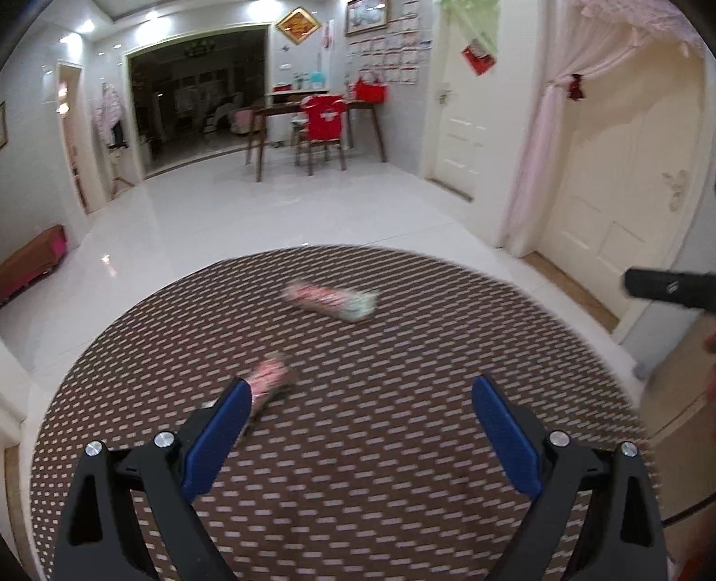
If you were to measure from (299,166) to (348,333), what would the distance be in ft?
10.35

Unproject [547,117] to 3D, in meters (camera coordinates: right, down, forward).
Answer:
(1.019, -0.948, 1.083)

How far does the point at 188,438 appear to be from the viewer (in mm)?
66

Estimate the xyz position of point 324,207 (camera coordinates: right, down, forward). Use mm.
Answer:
(-250, -626, 2097)

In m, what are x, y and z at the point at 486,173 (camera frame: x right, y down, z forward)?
(0.821, -0.764, 1.606)

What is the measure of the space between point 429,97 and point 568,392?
2.83 metres

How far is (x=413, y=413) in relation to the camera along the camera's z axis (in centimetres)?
17.3

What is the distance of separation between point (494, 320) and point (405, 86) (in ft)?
10.00

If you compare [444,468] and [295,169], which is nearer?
[444,468]

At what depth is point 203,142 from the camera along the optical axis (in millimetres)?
4092

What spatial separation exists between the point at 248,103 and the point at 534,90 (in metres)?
4.83

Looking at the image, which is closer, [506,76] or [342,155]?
[506,76]

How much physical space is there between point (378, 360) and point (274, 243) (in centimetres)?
162.2

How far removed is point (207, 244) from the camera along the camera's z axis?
1691mm

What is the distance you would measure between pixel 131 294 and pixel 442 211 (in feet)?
7.48

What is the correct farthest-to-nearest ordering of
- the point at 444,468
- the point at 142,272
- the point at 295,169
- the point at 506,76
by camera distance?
the point at 295,169 → the point at 142,272 → the point at 506,76 → the point at 444,468

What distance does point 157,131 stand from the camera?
11.714 feet

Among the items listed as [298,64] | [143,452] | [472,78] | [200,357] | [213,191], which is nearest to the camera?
[143,452]

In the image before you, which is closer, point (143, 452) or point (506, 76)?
point (143, 452)

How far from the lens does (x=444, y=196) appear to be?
7.890 feet

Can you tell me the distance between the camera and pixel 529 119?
116.8 cm

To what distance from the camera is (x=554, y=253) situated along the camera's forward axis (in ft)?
5.36

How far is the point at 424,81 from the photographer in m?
2.15
